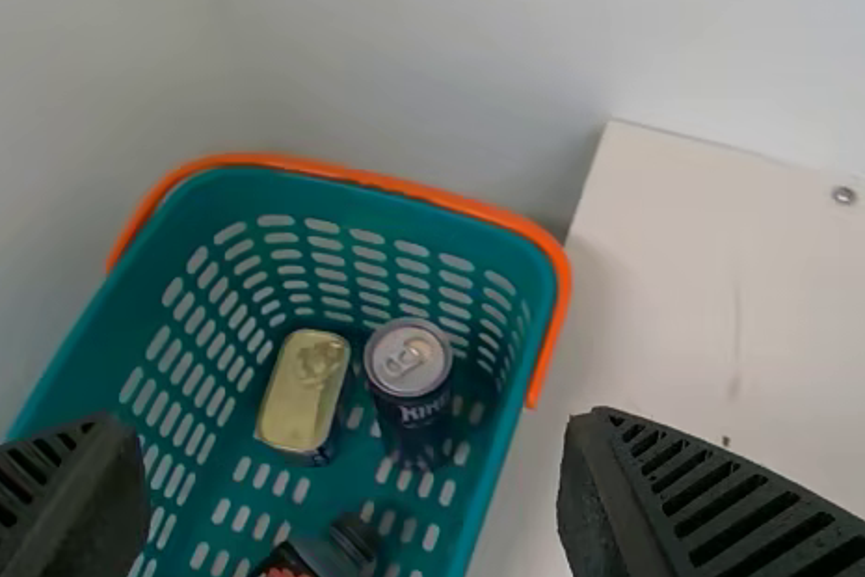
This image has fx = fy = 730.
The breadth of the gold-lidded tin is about 60 millimeters.
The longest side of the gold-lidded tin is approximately 104 millimeters.
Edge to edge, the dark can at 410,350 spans 49 millimeters.
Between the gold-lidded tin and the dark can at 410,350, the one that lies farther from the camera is the gold-lidded tin.
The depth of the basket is 539 millimeters.
